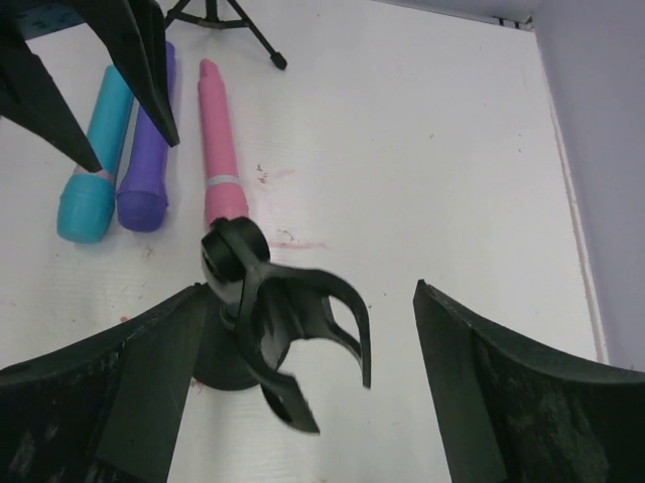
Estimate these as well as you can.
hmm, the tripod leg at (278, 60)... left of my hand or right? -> Left
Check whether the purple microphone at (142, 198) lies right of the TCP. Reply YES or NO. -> NO
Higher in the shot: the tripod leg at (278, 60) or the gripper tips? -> The tripod leg at (278, 60)
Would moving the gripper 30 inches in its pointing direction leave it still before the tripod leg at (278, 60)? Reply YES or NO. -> NO
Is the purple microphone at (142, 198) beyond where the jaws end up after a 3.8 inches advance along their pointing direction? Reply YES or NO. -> YES
